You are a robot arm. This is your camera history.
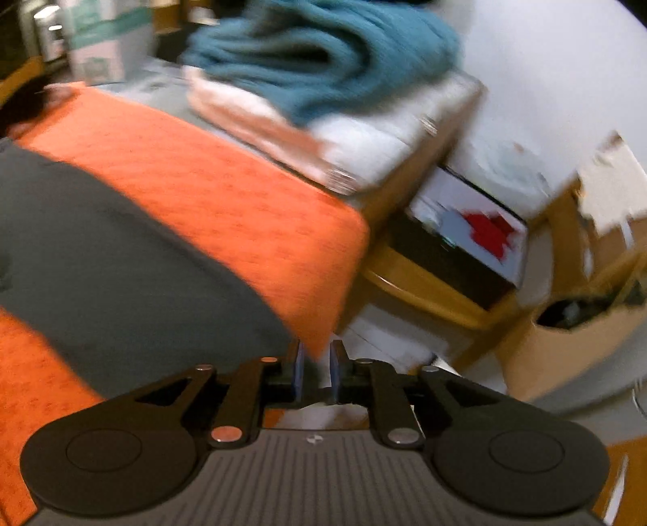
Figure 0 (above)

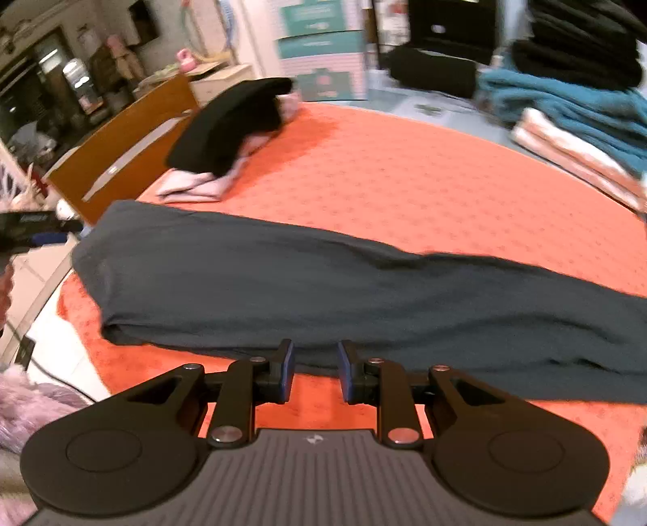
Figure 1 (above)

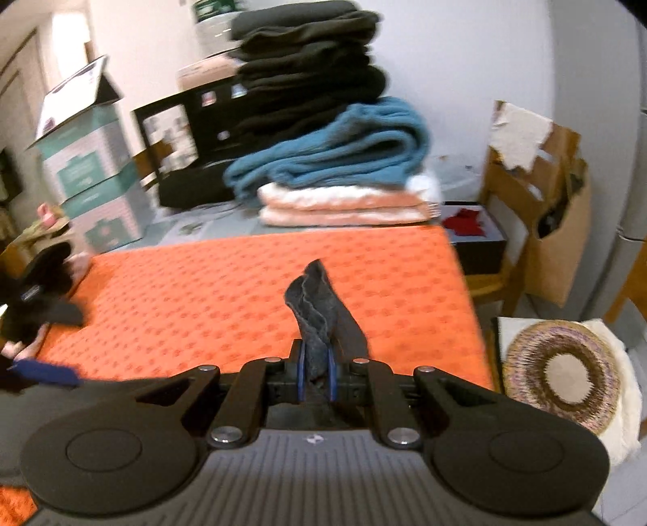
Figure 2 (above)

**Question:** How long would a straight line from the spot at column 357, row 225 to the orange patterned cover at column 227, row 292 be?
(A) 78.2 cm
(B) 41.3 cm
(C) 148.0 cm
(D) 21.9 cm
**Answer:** (D) 21.9 cm

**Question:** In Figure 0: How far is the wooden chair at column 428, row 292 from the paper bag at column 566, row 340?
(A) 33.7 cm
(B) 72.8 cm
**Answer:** (A) 33.7 cm

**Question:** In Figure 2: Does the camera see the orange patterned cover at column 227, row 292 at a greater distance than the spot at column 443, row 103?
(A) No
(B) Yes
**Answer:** (A) No

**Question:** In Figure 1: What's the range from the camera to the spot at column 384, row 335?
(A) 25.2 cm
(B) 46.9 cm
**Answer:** (A) 25.2 cm

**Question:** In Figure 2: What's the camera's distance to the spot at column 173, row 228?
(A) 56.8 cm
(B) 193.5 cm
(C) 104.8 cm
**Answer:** (A) 56.8 cm

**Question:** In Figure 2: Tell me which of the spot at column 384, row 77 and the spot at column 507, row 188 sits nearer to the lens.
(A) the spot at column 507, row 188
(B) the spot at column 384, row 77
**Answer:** (B) the spot at column 384, row 77

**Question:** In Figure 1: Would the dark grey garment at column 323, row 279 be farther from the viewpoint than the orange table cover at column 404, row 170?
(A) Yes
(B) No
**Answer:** (B) No

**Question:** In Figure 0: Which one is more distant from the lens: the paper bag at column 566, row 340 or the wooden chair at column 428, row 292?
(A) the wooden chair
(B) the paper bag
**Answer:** (A) the wooden chair

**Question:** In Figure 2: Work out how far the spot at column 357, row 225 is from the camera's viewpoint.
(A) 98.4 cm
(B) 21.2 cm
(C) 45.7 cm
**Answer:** (C) 45.7 cm

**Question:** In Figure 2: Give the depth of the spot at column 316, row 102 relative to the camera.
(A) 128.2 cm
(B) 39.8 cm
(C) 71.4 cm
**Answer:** (B) 39.8 cm

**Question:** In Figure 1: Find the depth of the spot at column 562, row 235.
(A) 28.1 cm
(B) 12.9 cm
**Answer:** (A) 28.1 cm

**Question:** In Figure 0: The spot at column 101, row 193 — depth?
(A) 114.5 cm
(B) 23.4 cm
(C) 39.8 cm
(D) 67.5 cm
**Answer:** (B) 23.4 cm

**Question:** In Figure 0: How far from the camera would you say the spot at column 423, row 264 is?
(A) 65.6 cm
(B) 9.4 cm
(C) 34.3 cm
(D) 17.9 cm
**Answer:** (A) 65.6 cm

